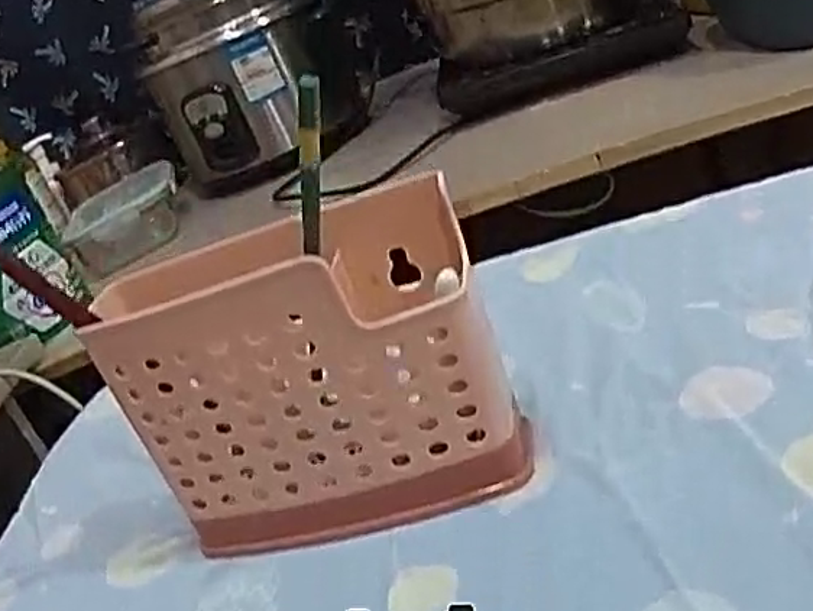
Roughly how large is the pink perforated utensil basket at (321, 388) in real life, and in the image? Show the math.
Real size ~ 16.0 cm
Opposite edges: (254, 232), (357, 535)
Size in the image = sqrt((357 - 254)**2 + (535 - 232)**2) = 320 px
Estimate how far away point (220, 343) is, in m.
0.401
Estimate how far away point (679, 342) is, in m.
0.475
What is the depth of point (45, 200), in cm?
118.2
